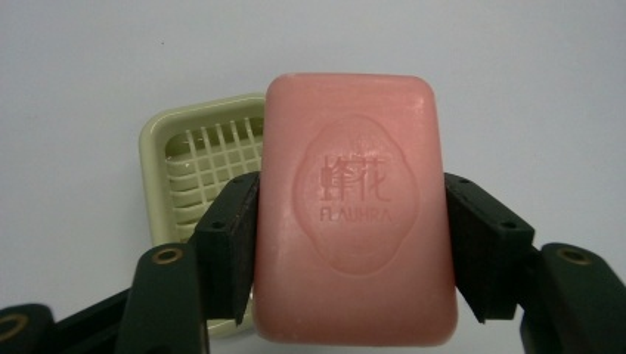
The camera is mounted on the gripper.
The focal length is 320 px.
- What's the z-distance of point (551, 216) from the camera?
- Roughly 0.21 m.
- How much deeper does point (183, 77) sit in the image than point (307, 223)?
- Roughly 0.15 m farther from the camera.
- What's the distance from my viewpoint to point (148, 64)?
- 0.23 m from the camera.
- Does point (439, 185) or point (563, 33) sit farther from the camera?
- It would be point (563, 33).
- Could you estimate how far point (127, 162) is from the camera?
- Roughly 0.20 m from the viewpoint.
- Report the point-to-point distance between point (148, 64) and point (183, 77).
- Around 0.03 m.
